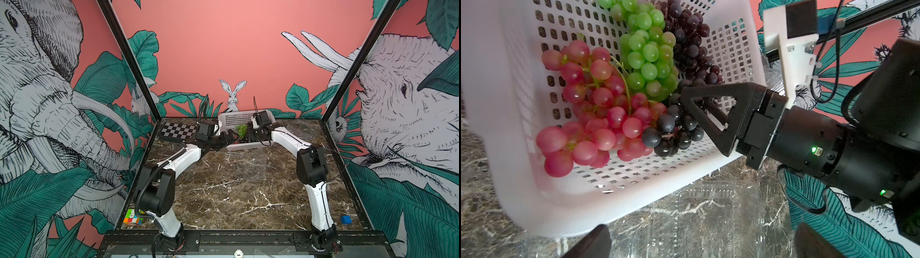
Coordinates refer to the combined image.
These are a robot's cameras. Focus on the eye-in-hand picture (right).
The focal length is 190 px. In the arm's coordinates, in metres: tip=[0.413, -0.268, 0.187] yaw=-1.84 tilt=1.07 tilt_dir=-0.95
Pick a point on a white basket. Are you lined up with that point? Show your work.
White basket: pixel (487, 79)
Where the gripper would land if it went straight down: (583, 208)
Error right in the image ≈ -0.085 m
Error up in the image ≈ 0.068 m
Image right, in the arm's axes = (cos(yaw), sin(yaw)) = (cos(-1.84), sin(-1.84)) = (-0.266, -0.964)
Image up, in the arm's axes = (-sin(yaw), cos(yaw)) = (0.964, -0.266)
Move = error right × image right + error up × image up = -0.085 × (-0.266, -0.964) + 0.068 × (0.964, -0.266) = (0.088, 0.064) m
Goal = tip + move = (0.413, -0.268) + (0.088, 0.064) = (0.501, -0.204) m
Distance to move = √(0.088² + 0.064²) = 0.109 m
Lined up (within 0.02 m)? 0.109 ≥ 0.02, so no
